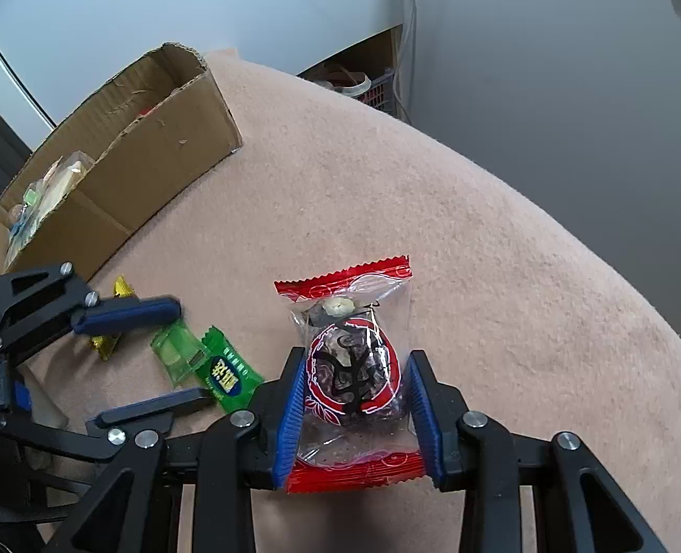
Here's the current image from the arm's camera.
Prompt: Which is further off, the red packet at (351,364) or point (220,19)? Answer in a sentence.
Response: Of the red packet at (351,364) and point (220,19), the camera is farther from point (220,19).

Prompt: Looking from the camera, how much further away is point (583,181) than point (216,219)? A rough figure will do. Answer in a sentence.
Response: Point (583,181) sits deeper in the scene than point (216,219), by 28 centimeters.

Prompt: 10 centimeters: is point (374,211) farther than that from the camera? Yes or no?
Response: Yes

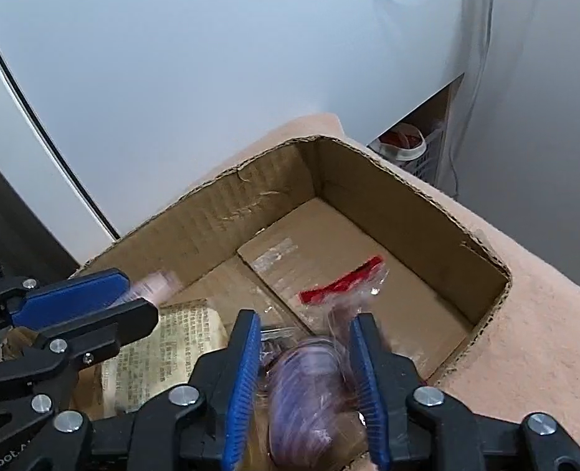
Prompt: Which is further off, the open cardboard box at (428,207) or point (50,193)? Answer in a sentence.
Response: Of the open cardboard box at (428,207) and point (50,193), the camera is farther from point (50,193).

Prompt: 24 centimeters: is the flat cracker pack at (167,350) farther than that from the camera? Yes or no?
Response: No

